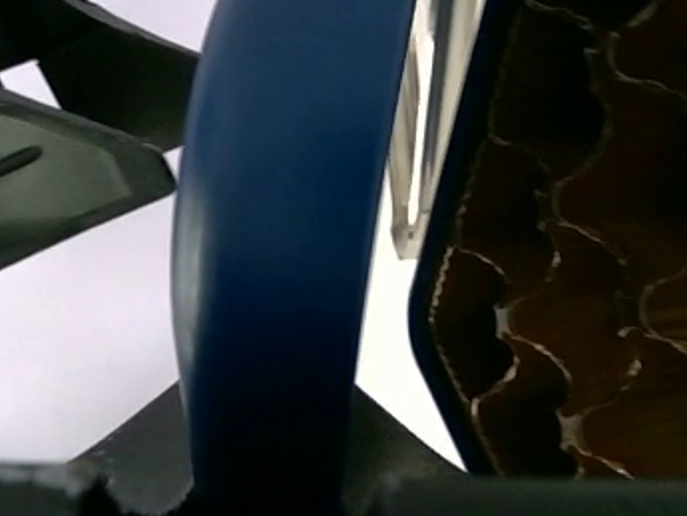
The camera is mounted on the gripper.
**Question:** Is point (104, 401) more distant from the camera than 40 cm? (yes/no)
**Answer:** Yes.

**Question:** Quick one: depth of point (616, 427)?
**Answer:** 21 cm.

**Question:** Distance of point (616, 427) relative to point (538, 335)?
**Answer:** Best guess: 4 cm.

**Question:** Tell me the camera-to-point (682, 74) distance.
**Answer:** That's 19 cm.

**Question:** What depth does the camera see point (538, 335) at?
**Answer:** 24 cm.

